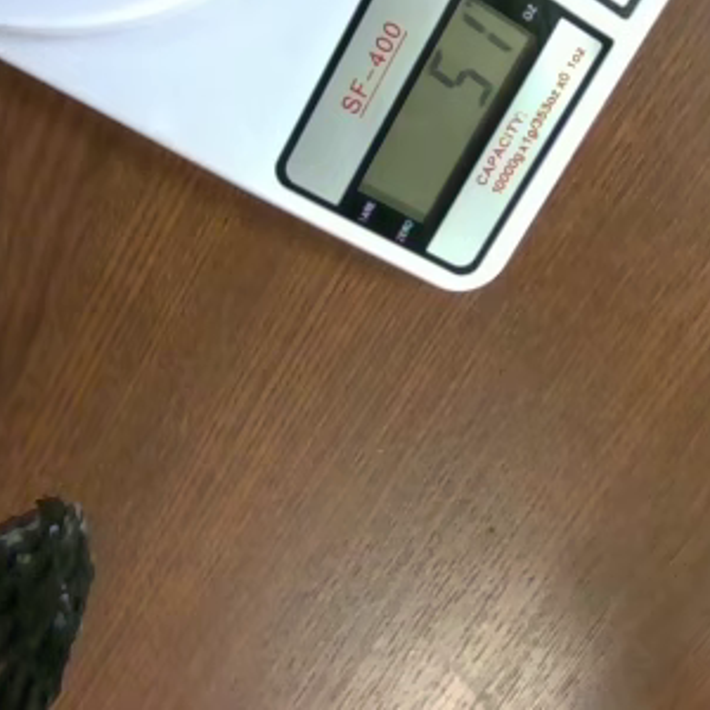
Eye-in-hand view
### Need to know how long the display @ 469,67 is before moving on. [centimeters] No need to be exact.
roughly 5 cm

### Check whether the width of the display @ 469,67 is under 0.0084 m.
no

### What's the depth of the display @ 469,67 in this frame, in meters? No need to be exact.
roughly 0.18 m

